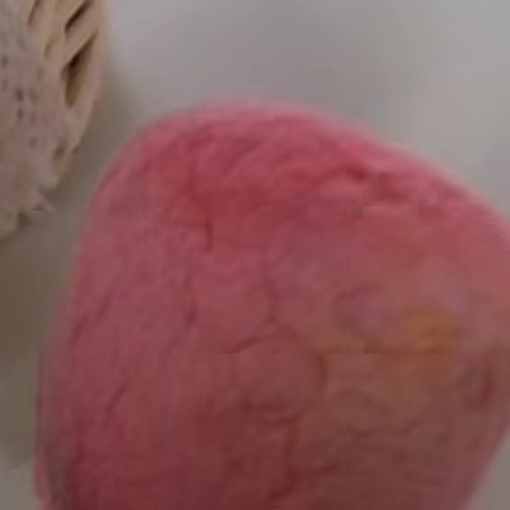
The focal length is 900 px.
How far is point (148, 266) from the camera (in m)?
0.092
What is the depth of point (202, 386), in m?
0.086
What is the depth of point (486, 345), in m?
0.086
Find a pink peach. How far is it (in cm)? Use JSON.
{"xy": [284, 370], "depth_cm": 8.5}
